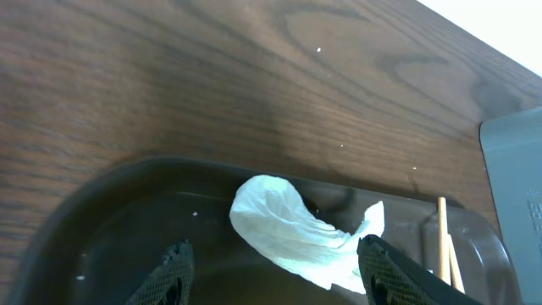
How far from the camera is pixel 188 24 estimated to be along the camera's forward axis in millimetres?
156

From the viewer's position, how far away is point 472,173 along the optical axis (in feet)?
0.82

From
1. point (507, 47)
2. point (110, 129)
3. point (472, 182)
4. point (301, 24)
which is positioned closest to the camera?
point (110, 129)

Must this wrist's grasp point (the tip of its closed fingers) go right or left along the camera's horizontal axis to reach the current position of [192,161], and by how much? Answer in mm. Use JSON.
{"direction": "left", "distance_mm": 36}

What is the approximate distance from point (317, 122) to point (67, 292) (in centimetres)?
15.0

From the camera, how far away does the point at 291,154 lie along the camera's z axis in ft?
0.54

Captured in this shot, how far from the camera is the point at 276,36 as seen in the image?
18.4 cm

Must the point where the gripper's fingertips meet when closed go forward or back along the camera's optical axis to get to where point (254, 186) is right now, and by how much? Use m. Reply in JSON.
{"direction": "forward", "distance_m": 0.032}

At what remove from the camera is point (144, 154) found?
0.13 metres

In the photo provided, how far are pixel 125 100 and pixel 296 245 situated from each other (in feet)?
0.35

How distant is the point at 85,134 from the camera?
0.12 meters

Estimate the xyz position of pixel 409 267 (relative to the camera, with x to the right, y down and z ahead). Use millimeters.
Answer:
(34, 29, 69)

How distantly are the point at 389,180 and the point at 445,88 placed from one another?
138mm

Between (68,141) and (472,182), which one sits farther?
(472,182)

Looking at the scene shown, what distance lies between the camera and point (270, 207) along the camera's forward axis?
0.13 meters

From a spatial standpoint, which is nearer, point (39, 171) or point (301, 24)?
point (39, 171)

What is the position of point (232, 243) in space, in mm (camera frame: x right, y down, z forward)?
(-20, 44, 133)

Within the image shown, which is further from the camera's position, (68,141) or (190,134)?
(190,134)

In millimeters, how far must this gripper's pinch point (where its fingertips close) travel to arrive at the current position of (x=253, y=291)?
50

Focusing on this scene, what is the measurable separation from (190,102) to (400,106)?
0.558 ft

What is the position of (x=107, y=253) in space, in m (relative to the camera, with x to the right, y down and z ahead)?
(-0.066, 0.040, 0.109)

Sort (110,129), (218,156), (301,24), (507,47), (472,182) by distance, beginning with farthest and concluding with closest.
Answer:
1. (507,47)
2. (472,182)
3. (301,24)
4. (218,156)
5. (110,129)

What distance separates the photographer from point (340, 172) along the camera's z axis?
17.9cm

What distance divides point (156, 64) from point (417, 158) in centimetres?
19.8

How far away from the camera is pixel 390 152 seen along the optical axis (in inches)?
8.13

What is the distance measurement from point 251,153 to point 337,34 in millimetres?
127

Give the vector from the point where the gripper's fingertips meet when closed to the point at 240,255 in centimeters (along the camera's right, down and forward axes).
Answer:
(-1.5, 1.6, 3.8)
